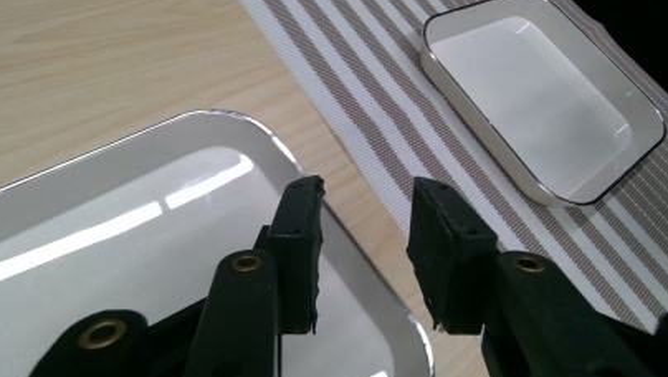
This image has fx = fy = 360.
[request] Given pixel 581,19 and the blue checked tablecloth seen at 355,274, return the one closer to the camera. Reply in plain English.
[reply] I don't see a blue checked tablecloth.
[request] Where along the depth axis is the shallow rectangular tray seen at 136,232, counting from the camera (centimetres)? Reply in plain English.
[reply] About 14.8cm.
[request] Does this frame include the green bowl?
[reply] No.
